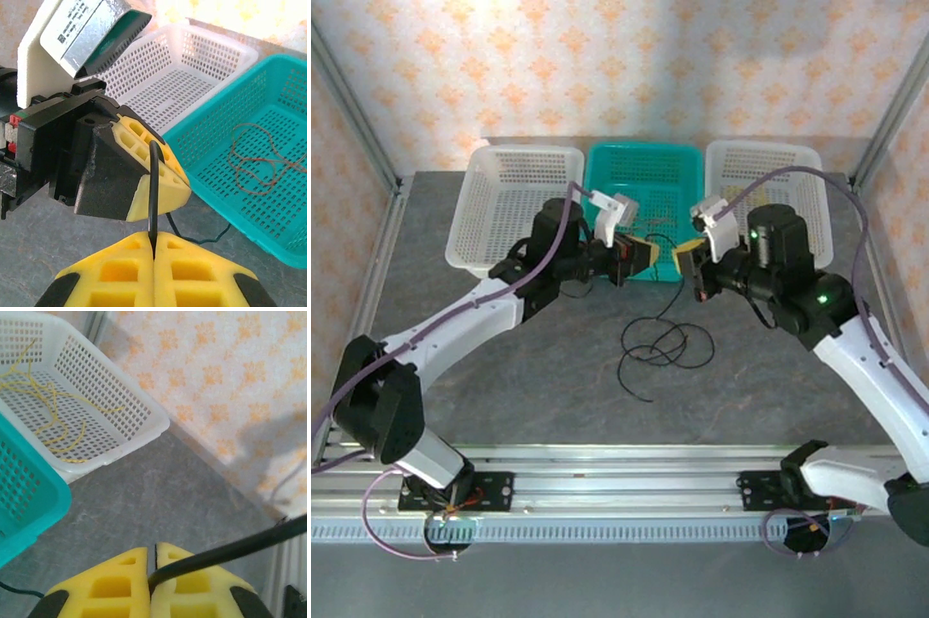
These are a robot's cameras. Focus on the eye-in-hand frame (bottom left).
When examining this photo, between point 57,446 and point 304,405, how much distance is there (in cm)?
51.6

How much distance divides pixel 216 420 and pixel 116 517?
38.5cm

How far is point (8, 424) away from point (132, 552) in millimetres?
276

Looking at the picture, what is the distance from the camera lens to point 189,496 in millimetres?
529

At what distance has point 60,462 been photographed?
292 mm

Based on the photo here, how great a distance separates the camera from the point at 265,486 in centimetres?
66.5

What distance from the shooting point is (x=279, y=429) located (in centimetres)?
59.0

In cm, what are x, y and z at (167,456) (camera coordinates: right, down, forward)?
(3.1, -1.7, 57.7)

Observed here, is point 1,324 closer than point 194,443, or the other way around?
point 1,324

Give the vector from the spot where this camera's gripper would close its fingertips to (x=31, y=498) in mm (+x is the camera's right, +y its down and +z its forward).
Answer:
(-144, 5, 199)

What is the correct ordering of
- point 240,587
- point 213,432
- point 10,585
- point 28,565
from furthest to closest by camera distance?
1. point 213,432
2. point 28,565
3. point 10,585
4. point 240,587

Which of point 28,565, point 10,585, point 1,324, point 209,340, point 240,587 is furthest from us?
point 209,340

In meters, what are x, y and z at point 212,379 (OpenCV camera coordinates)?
(0.144, -0.207, 0.610)

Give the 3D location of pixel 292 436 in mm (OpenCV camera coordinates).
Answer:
(323, -66, 582)

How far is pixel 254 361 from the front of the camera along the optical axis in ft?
1.81

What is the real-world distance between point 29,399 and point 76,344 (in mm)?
156

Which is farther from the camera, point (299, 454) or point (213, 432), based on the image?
point (213, 432)

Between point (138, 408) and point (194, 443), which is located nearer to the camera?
point (138, 408)

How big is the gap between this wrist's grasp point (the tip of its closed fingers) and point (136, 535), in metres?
0.33

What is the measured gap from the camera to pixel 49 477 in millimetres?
274

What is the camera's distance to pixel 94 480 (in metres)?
0.44

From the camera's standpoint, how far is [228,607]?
5.5cm

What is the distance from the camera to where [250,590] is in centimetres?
6.1

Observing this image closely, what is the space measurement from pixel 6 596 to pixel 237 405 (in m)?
0.57

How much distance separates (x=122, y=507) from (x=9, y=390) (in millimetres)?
302

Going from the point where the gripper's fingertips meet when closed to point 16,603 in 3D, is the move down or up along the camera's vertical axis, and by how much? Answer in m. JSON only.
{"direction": "down", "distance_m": 0.120}

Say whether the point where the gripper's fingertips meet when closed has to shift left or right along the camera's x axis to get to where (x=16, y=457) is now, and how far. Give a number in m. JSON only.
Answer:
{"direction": "left", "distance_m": 0.158}
